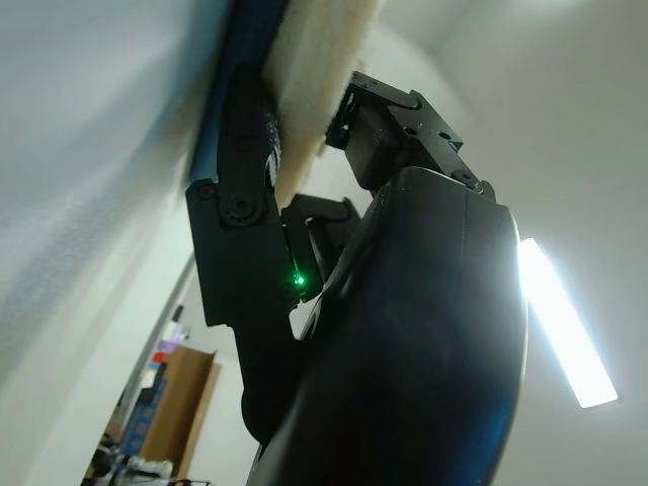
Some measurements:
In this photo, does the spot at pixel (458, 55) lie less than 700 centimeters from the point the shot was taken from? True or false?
true

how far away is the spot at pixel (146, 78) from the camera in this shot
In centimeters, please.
6.5 centimeters

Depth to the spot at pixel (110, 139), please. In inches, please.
2.5 inches

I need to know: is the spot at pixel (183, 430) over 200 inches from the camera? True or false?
false

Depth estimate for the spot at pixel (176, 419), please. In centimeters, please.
236.5 centimeters

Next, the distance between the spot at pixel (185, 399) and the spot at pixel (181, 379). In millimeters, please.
161 millimeters

